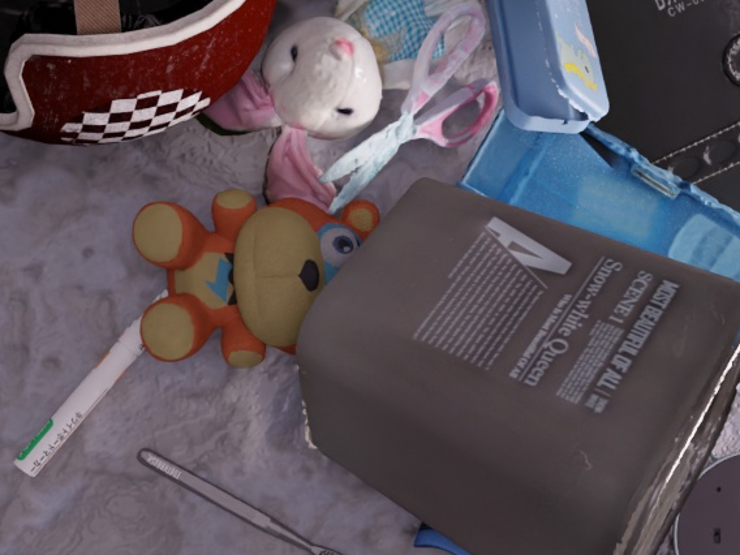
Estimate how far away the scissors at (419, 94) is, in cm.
76.3
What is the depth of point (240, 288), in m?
0.718
